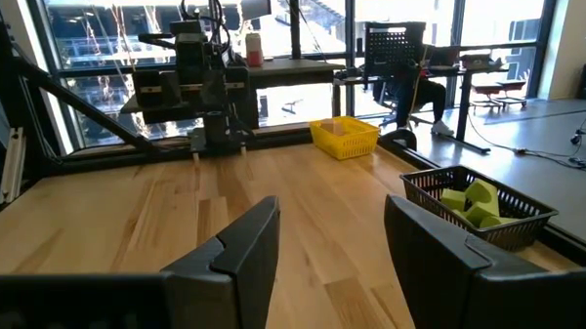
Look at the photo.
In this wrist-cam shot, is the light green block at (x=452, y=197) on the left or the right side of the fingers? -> The answer is right.
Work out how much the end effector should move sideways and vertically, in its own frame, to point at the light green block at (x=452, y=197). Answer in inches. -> Shift 7.5 in to the right and 6.0 in down.
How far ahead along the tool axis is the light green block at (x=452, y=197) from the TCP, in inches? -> 11.4 in or so.
